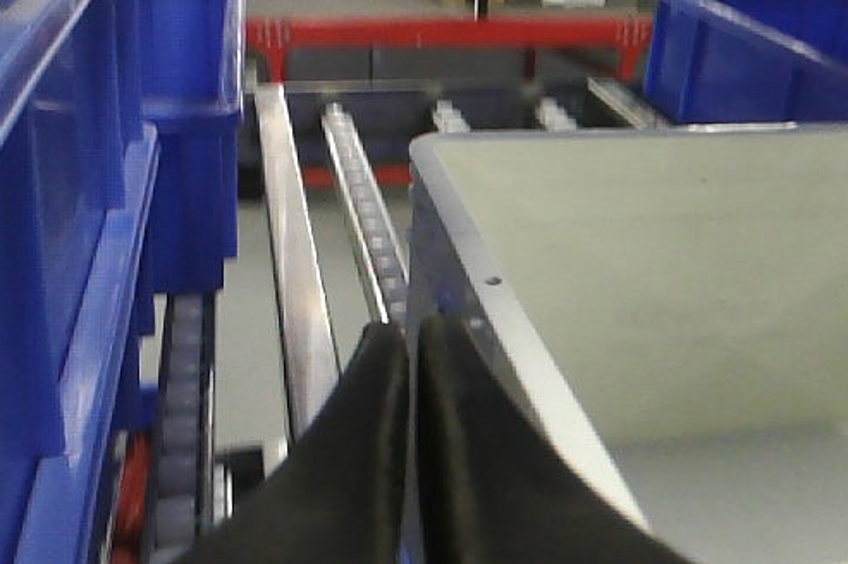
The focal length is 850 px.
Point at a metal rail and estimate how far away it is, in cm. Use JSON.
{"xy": [377, 253], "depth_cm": 78.9}
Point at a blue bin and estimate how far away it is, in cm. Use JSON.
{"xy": [190, 11], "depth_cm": 84.0}
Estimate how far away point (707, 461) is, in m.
0.52
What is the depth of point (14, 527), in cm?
27.0
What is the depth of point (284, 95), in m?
1.06
